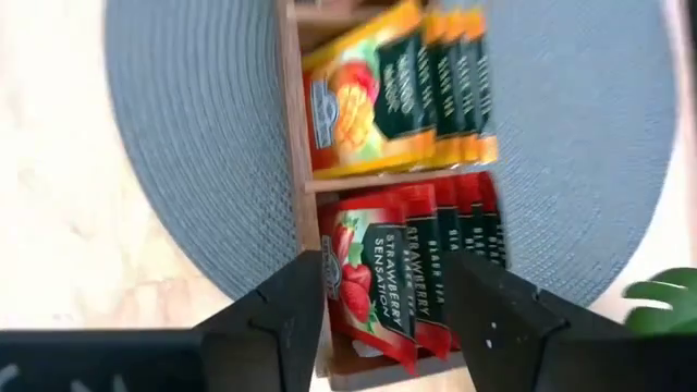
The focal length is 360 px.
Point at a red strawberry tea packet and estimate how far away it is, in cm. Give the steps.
Pixel: (417, 195)
Opposite edges: (412, 185), (437, 356)
Size in the image = √((437 − 412)² + (356 − 185)²) = 173 px
Actual size ≈ 6.1 cm
Distance = focal length × actual size ÷ size in the image = 360 × 6.1 ÷ 173 = 12.7 cm
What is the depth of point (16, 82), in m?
0.17
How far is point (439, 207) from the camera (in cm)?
12.7
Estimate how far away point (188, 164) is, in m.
0.18
